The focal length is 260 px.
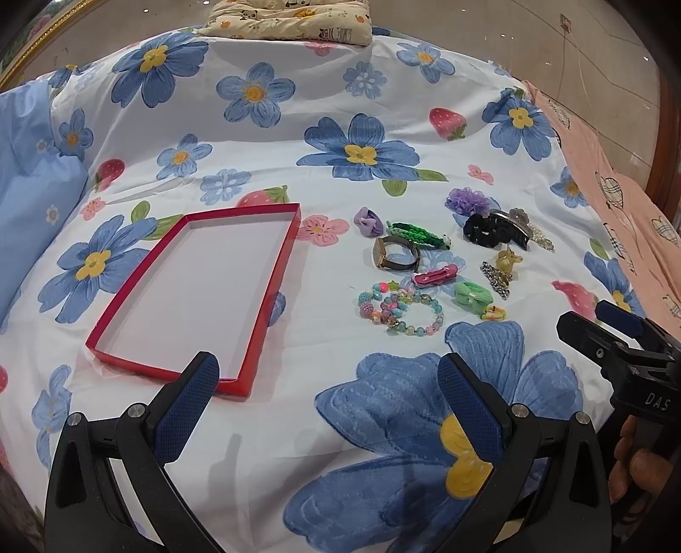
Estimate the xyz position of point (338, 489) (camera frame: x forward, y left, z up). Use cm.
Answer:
(13.1, -0.6, -13.6)

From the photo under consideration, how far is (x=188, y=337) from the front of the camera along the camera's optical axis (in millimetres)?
239

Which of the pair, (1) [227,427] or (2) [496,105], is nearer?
(1) [227,427]

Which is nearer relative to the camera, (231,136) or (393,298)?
(393,298)

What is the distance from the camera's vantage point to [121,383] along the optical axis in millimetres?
179

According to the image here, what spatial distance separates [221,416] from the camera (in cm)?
17.0

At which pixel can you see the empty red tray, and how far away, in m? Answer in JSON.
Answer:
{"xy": [200, 294], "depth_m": 0.286}

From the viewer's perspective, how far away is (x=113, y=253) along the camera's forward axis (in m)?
0.34

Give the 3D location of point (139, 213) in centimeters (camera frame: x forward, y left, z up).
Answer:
(42.4, 38.6, 13.7)

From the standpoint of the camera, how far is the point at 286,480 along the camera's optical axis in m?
0.14

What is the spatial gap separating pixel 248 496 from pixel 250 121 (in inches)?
25.57

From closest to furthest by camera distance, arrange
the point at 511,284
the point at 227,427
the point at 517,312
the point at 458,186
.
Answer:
the point at 227,427, the point at 517,312, the point at 511,284, the point at 458,186

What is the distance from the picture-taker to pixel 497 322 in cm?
21.3

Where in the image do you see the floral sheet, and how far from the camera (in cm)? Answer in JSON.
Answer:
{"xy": [264, 460], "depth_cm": 14.6}

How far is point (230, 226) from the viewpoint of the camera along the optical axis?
39.4cm

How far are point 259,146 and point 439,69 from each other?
0.54m

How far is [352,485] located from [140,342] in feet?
0.83

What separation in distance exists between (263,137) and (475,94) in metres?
0.61

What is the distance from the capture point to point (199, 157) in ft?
1.65
